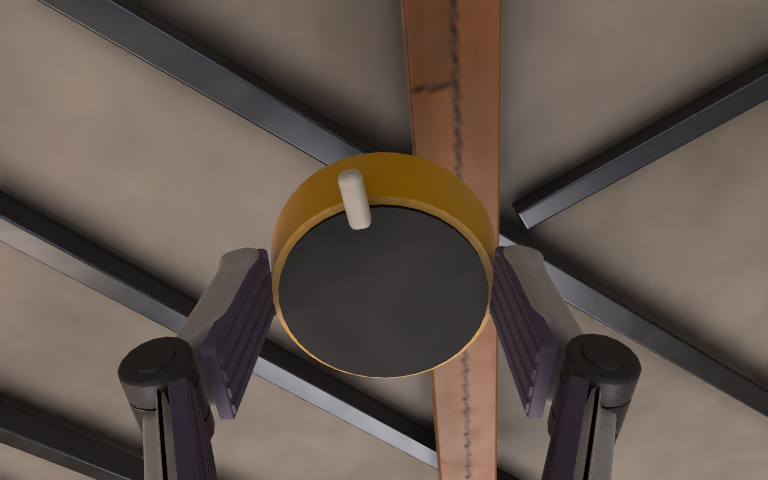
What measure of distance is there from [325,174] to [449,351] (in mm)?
71

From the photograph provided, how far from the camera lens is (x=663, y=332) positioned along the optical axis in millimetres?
285

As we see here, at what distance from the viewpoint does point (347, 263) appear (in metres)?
0.135

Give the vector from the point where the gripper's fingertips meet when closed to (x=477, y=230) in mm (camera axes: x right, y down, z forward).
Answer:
(29, -20, 0)

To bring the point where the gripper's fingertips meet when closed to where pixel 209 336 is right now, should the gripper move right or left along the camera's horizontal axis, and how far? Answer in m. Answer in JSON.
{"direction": "left", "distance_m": 0.039}

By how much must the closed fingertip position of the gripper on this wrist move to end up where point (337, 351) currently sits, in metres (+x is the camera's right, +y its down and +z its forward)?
(-0.015, 0.020, 0.017)

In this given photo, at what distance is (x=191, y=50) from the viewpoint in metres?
0.203

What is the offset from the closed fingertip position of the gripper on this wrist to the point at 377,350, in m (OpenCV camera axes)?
(-0.001, 0.020, 0.016)

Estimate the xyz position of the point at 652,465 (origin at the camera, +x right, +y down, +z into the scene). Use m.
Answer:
(0.227, 0.191, 0.382)

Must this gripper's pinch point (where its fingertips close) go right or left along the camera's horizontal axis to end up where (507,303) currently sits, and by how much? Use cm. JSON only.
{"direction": "right", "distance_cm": 3.5}

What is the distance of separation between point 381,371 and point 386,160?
7.2 cm

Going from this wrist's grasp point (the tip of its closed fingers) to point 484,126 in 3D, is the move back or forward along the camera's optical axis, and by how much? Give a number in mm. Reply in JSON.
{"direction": "forward", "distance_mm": 69}

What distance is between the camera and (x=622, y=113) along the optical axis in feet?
0.771

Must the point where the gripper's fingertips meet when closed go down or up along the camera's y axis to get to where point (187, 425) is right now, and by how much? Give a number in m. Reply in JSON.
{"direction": "down", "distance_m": 0.017}

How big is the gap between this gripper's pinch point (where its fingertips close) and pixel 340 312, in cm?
1.7

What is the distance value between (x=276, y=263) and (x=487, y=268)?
64 millimetres

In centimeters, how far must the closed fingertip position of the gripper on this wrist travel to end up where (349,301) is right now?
1.2

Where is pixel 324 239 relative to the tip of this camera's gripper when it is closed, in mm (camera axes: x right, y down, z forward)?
(-16, -17, -5)

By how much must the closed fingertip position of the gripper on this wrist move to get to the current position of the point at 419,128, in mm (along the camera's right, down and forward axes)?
(17, -67, 69)

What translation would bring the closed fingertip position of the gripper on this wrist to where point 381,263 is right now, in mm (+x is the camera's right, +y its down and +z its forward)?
(0, -10, -1)
